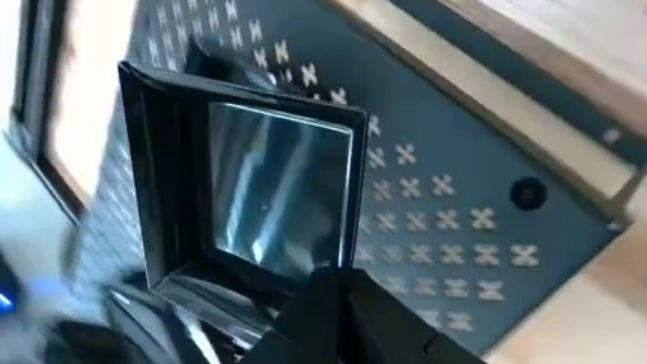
- ok so the spot at (193,36) and the spot at (453,304), which one is further away from the camera in this shot
[a] the spot at (193,36) [b] the spot at (453,304)
- a
- What is the depth value of the spot at (74,32)?
[a] 31 centimeters [b] 54 centimeters
- b
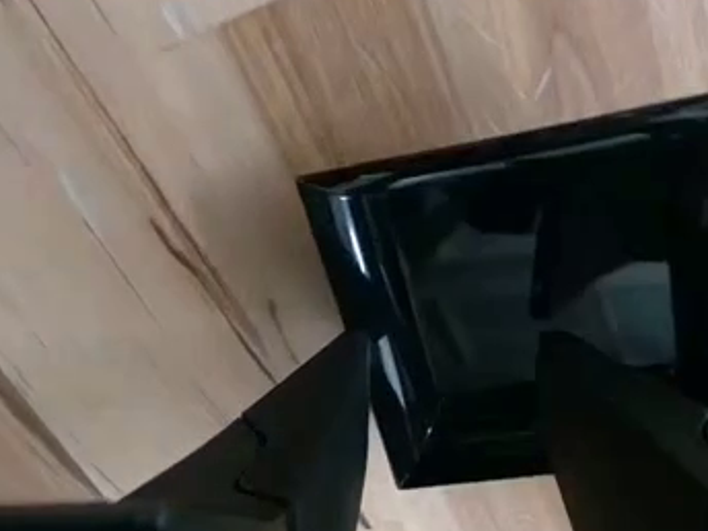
- ok so the square black plate at (554,282) and the spot at (604,462), which one is further away from the camera in this shot
[a] the square black plate at (554,282) [b] the spot at (604,462)
- a
- What is the depth value of the spot at (558,350)?
[a] 4 centimeters [b] 2 centimeters [c] 9 centimeters [d] 20 centimeters
- c
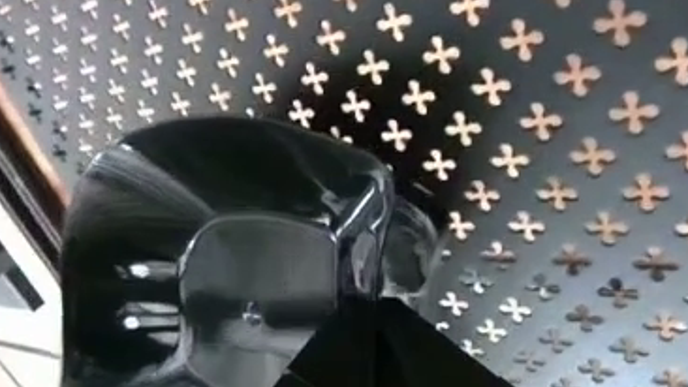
- ok so the glossy black mini plate at (213,310) and the spot at (431,218), which one is further away from the camera in this shot
[a] the glossy black mini plate at (213,310) [b] the spot at (431,218)
- b
- What is the depth value of the spot at (247,359)?
[a] 8 centimeters [b] 12 centimeters [c] 5 centimeters
- b
